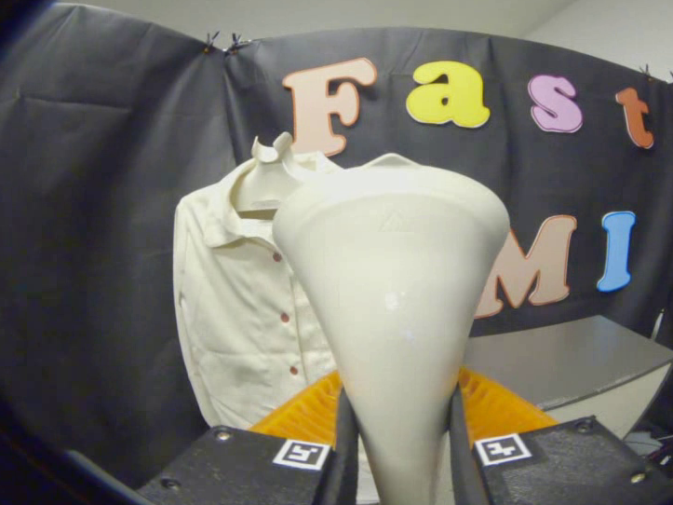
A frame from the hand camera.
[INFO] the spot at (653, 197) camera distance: 49.4 cm
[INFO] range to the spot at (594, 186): 54.3 cm
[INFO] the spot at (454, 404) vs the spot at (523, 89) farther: the spot at (523, 89)
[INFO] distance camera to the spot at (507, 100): 55.2 cm
